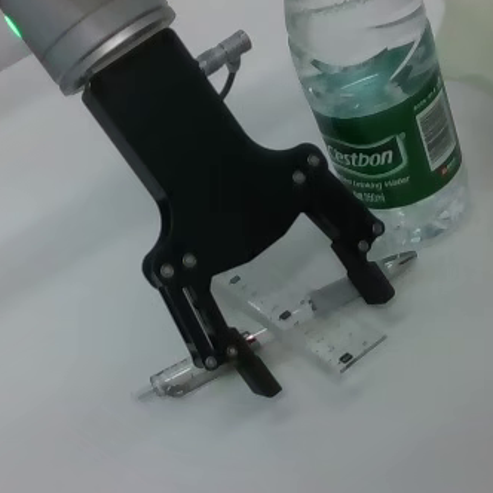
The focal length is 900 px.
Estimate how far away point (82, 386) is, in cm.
44.4
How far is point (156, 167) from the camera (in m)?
0.328
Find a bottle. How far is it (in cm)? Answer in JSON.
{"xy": [355, 15], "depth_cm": 35.3}
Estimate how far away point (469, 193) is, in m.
0.442
